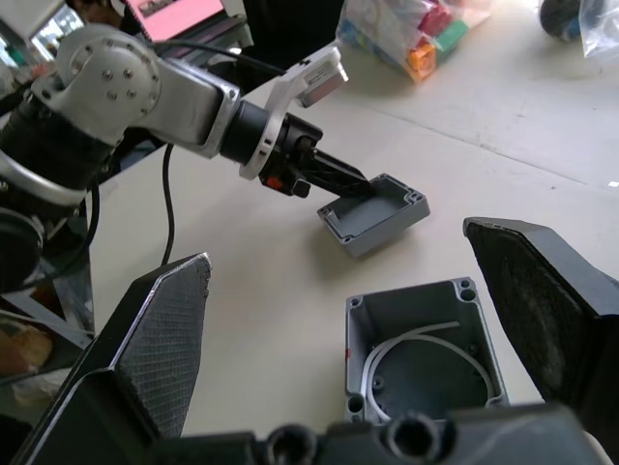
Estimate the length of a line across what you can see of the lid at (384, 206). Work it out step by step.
Actual size ≈ 7.4 cm
Endpoints: (334, 236), (415, 189)
Apparent size = √((415 − 334)² + (236 − 189)²) = 94 px
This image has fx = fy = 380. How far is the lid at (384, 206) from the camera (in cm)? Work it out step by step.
Distance = focal length × actual size ÷ apparent size = 380 × 7.4 ÷ 94 = 29.9 cm
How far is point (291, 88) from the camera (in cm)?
29.1
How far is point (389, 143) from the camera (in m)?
0.409
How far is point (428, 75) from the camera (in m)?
0.476
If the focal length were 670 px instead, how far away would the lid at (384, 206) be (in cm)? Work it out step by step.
Distance = focal length × actual size ÷ apparent size = 670 × 7.4 ÷ 94 = 52.7 cm
